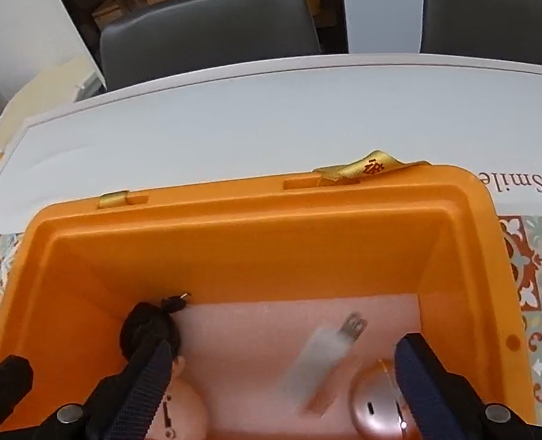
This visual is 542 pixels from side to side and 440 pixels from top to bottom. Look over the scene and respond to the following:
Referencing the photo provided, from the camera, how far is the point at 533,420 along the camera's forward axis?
101 millimetres

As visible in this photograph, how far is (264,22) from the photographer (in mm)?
506

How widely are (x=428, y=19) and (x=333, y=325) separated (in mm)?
479

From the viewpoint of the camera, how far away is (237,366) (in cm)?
27.5

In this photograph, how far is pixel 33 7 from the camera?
3.810 ft

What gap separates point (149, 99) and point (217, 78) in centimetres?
11.7

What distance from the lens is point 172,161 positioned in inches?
17.58

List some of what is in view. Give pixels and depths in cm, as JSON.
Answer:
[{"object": "blurred white plug adapter", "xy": [325, 358], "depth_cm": 26.4}, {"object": "small pink round speaker", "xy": [376, 408], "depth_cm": 20.9}]

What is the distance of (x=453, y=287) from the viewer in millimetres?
177

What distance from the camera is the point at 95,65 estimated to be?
1.12 meters

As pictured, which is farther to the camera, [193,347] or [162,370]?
[193,347]

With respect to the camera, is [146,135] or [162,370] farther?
[146,135]

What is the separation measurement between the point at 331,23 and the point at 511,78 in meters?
0.79

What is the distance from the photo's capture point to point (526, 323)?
24.8cm

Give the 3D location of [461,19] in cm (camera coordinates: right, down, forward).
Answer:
(28.8, -31.4, 44.9)

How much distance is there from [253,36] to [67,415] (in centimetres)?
56.3

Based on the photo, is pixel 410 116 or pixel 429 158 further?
pixel 410 116

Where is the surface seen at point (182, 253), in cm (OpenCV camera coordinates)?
(-5.7, 2.1, 23.3)
